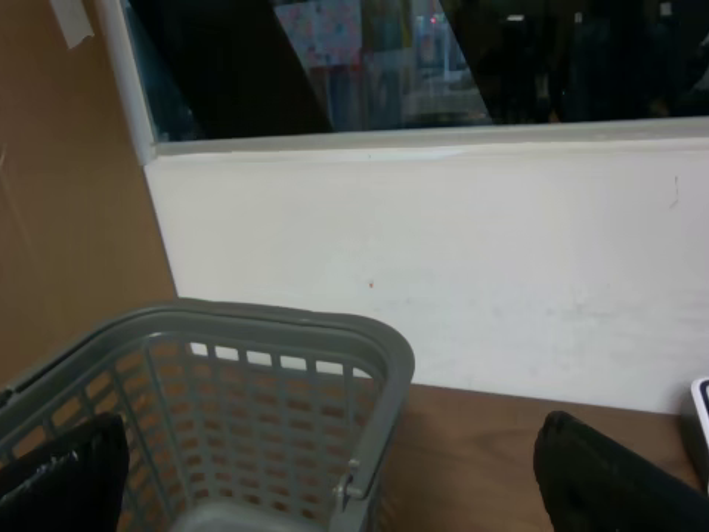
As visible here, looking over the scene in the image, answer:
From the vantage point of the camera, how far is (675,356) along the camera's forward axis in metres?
0.616

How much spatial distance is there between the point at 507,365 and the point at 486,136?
1.033 ft

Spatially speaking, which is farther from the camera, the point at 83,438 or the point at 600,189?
the point at 600,189

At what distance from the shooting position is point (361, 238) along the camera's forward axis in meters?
0.662

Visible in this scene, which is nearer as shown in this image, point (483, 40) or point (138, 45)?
point (483, 40)

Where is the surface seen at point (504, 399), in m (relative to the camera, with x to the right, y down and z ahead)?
(0.213, 0.191, 0.693)

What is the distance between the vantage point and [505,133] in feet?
1.952

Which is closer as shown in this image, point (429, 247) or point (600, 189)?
point (600, 189)

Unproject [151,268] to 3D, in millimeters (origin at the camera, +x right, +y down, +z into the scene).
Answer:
(-312, 4, 720)

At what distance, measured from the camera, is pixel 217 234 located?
2.353 ft

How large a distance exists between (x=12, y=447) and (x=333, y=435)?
0.250 metres

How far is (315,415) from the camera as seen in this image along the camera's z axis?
0.422m

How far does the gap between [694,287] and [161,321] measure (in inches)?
23.36

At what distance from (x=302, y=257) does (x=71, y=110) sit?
35.2 cm

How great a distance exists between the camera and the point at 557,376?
0.670 m

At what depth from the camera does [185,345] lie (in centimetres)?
44.2

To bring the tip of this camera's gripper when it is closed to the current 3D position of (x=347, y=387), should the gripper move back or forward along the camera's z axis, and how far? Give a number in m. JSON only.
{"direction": "forward", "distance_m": 0.297}

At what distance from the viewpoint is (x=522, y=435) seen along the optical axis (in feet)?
2.074

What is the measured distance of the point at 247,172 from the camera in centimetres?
66.3

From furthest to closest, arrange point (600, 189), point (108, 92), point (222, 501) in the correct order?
point (108, 92) > point (600, 189) > point (222, 501)

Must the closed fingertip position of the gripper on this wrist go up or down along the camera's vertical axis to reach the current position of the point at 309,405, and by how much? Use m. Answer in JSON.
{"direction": "down", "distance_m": 0.094}

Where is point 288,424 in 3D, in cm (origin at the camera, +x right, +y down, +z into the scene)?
(-6.1, 14.6, 43.9)

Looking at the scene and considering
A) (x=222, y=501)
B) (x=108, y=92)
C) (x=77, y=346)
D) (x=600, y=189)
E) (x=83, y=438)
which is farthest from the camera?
(x=108, y=92)

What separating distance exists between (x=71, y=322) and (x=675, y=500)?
0.664m

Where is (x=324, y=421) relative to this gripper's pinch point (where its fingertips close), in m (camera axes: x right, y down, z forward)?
(-0.021, 0.103, 0.324)

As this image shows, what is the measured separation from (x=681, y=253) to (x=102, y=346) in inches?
24.47

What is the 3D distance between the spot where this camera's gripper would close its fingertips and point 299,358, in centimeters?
33.7
